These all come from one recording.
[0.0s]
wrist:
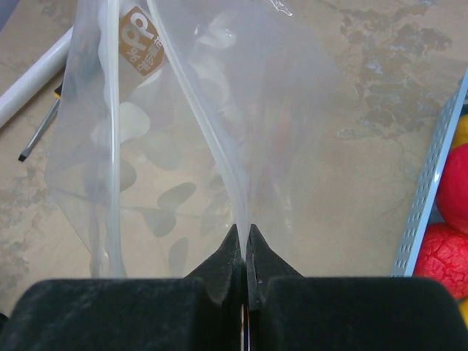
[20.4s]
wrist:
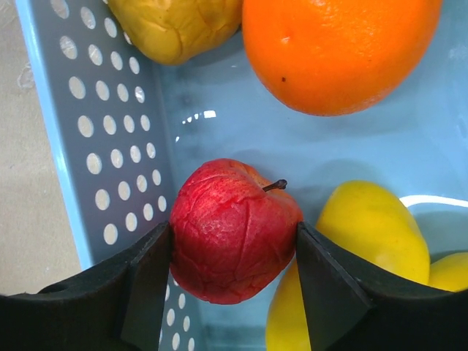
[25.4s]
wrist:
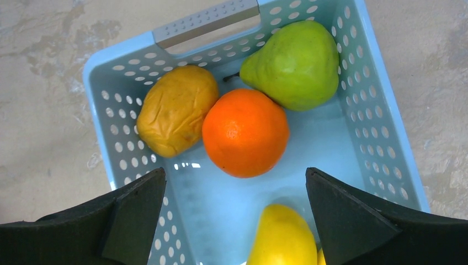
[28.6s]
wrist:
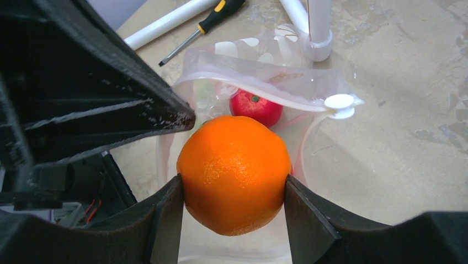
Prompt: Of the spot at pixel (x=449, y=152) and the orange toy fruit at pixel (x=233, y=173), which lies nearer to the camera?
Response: the orange toy fruit at pixel (x=233, y=173)

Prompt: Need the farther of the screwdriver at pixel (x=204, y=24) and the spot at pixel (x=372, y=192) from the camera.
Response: the screwdriver at pixel (x=204, y=24)

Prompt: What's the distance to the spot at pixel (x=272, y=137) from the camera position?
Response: 0.142 meters

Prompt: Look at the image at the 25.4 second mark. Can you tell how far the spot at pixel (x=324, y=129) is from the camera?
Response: 0.237 meters

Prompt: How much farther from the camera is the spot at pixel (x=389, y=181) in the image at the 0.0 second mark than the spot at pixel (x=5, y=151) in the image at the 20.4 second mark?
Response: 0.117 meters

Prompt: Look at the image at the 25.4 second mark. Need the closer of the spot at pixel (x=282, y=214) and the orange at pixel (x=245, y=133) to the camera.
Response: the orange at pixel (x=245, y=133)

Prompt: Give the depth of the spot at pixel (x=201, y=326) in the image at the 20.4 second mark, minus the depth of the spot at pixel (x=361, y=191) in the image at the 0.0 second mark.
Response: -0.141 meters

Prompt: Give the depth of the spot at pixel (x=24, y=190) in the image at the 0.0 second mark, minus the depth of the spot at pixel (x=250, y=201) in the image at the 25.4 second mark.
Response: 0.183 meters

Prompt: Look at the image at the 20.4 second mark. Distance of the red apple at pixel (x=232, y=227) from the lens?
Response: 0.127 meters

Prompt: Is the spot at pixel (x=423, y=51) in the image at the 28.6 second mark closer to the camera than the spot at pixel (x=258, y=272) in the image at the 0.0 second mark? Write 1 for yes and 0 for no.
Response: 0

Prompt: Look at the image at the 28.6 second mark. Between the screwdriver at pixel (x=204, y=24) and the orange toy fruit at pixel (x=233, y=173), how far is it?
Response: 0.368 meters

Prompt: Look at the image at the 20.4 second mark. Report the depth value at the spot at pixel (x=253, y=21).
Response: 0.119 meters

